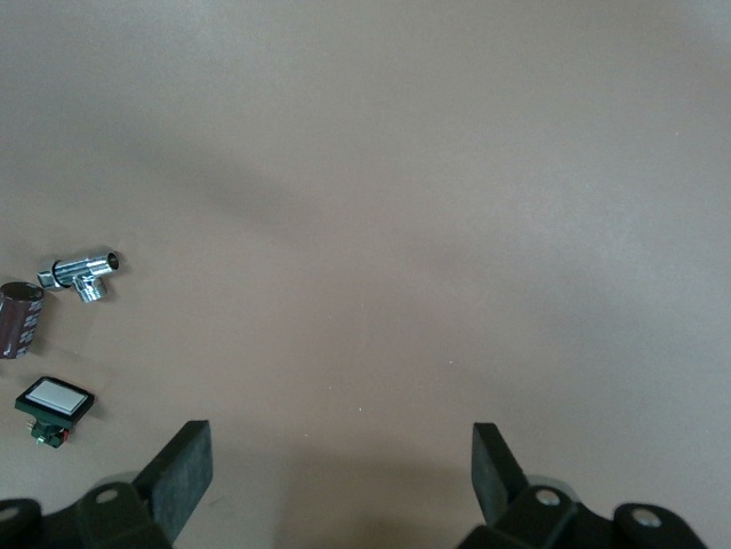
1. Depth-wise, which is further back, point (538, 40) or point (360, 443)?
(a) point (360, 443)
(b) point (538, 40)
(a) point (360, 443)
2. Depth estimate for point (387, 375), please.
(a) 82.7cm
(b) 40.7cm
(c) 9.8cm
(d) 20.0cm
(b) 40.7cm
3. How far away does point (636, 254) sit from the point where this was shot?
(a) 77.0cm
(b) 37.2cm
(b) 37.2cm
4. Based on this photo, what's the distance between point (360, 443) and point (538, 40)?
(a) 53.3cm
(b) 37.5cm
(b) 37.5cm
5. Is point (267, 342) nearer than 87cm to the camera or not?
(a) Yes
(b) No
(a) Yes
